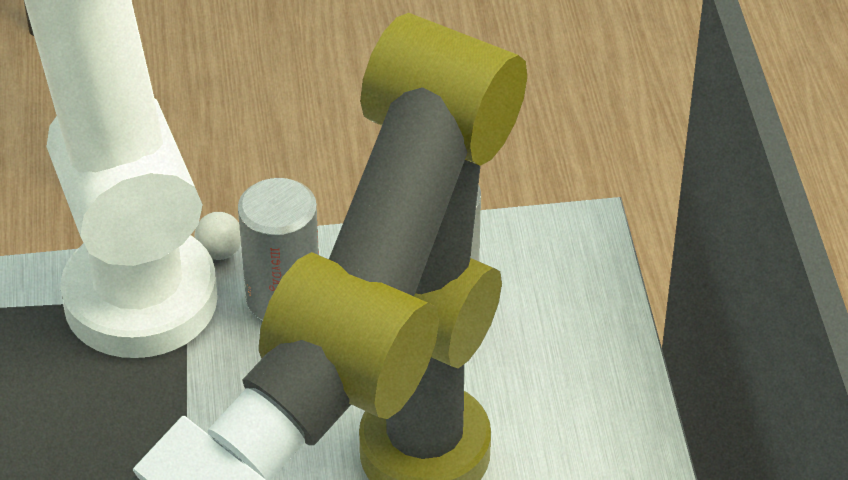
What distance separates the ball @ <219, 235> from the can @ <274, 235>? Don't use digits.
Twelve centimetres.

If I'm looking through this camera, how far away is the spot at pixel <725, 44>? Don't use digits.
One hundred eighty-three centimetres.

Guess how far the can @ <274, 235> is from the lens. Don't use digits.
One hundred eighty-five centimetres.

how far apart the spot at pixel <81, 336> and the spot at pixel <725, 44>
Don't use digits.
Sixty centimetres.

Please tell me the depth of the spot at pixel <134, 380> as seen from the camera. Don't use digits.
One hundred eighty-nine centimetres.

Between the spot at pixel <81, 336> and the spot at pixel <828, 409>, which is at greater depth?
The spot at pixel <81, 336>.

